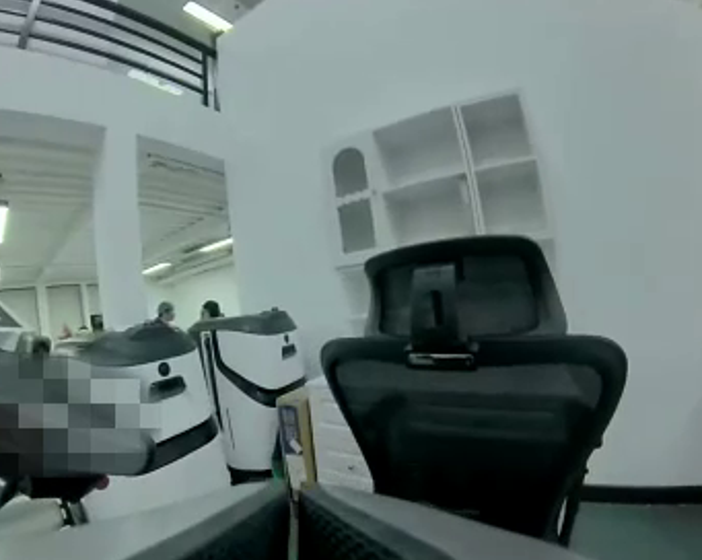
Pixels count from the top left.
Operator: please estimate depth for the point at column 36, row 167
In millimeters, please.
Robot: Approximately 1847 mm.
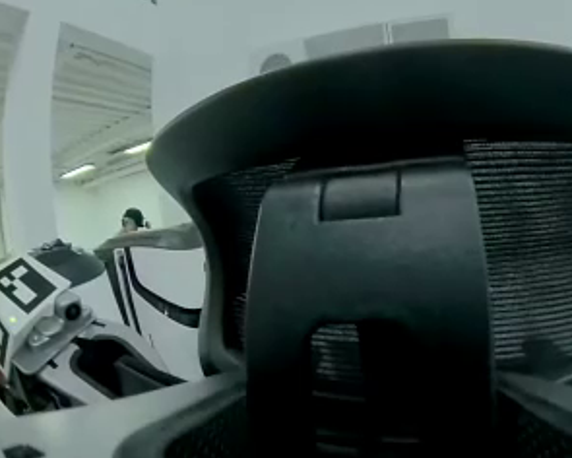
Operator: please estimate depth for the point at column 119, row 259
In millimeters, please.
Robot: Approximately 1468 mm.
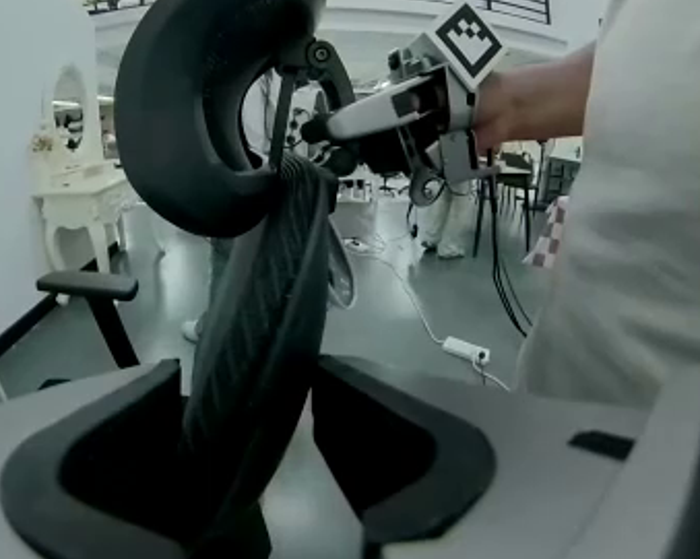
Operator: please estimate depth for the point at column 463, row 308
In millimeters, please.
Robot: Approximately 2176 mm.
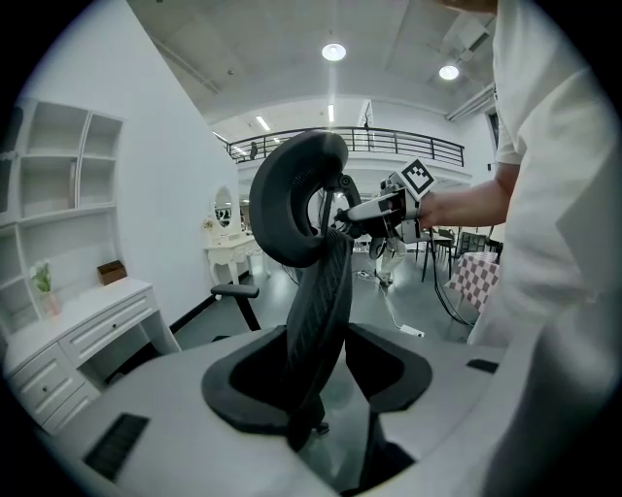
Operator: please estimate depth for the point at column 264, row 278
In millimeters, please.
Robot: Approximately 2669 mm.
